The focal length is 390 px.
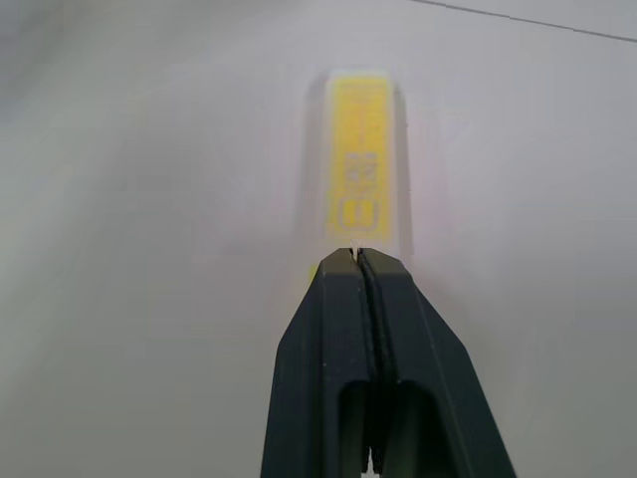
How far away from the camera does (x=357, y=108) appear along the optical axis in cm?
14.2

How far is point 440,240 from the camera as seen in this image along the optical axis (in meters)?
0.13

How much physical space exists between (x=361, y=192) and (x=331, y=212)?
0.45 inches

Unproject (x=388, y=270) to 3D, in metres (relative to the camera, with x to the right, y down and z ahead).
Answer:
(0.014, 0.006, 0.075)

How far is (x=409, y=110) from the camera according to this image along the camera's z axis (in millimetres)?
153

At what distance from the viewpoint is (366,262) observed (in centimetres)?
8.0

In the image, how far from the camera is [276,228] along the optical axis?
13.0 cm

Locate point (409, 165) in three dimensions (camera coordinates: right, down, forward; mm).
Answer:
(34, -26, 139)

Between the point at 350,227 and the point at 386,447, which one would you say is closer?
the point at 386,447

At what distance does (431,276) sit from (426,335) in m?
0.06

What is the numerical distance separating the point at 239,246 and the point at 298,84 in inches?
3.02

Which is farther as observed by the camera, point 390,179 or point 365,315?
point 390,179

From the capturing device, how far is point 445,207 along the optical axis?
13.2 centimetres

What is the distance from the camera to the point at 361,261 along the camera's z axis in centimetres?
8.2

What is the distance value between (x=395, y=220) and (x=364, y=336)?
2.59 inches

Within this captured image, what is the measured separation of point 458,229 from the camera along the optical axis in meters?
0.13

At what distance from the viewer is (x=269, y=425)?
2.18 inches

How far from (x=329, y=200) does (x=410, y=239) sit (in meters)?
0.03

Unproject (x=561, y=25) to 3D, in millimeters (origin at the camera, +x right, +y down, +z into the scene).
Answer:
(120, -103, 187)

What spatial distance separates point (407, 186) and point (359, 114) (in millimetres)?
32

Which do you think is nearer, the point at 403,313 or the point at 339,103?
the point at 403,313
